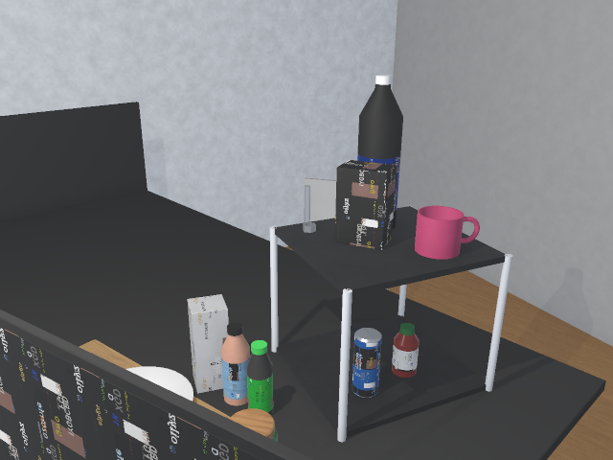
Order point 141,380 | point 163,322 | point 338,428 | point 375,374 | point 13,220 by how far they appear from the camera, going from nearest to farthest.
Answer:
point 141,380 < point 338,428 < point 375,374 < point 163,322 < point 13,220

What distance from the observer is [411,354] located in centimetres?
115.9

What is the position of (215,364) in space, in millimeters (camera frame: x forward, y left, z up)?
(1133, 183, -272)

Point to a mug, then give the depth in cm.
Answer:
(442, 233), 101.9 cm

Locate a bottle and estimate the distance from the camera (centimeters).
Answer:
(260, 378), 103.5 centimeters

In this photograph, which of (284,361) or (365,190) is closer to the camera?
(365,190)

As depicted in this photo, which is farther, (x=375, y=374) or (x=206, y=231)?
(x=206, y=231)

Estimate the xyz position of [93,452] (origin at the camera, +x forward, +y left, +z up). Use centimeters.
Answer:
(40.2, 15.3, -16.0)

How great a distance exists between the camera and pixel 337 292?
156.4 centimetres

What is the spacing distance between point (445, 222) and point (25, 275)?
1.26 meters

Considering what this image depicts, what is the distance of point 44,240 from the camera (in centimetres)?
190.6

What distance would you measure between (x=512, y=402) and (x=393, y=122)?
610 millimetres

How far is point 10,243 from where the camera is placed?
187.2 cm

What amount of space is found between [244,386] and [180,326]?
0.35m

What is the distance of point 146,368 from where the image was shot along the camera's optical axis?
1185 millimetres

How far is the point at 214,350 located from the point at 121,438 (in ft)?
2.48

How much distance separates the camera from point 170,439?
0.34 meters

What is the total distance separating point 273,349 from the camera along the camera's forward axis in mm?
1283

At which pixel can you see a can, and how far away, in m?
(366,362), 1.082 m

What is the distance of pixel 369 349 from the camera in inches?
42.16
